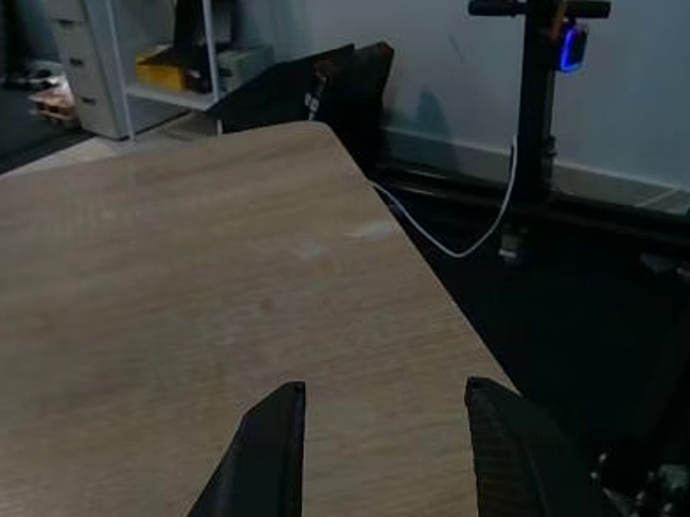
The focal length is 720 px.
[INFO] the surface at (593, 507) depth value: 3.0 inches
[INFO] the surface at (122, 436) camera depth: 11.2 inches
[INFO] the surface at (147, 427) distance from lens: 11.3 inches
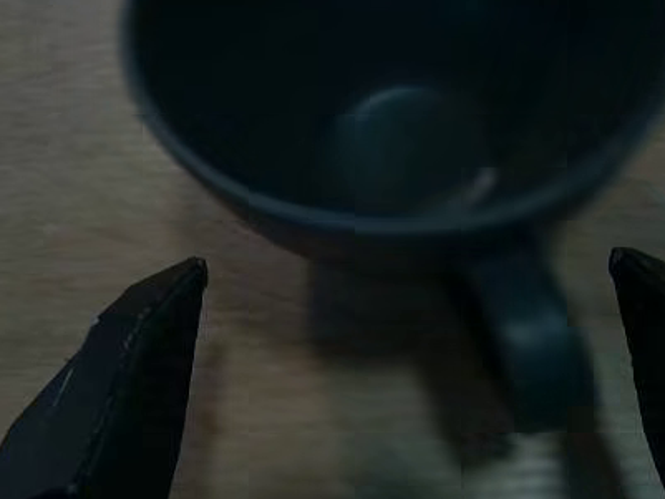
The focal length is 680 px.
[INFO] the surface at (388, 101) depth value: 6.3 inches
[INFO] the surface at (329, 285) camera depth: 6.2 inches
[INFO] the surface at (27, 229) distance from lens: 7.1 inches
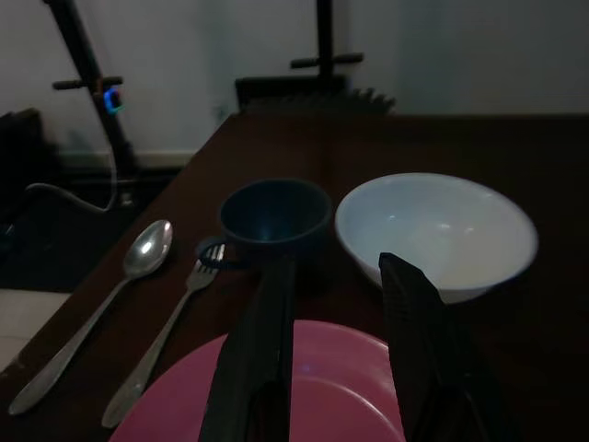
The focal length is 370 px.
[INFO] the surface at (269, 206) depth value: 14.6 inches
[INFO] the surface at (471, 250) camera depth: 13.4 inches
[INFO] the surface at (74, 17) distance from lens: 45.0 inches
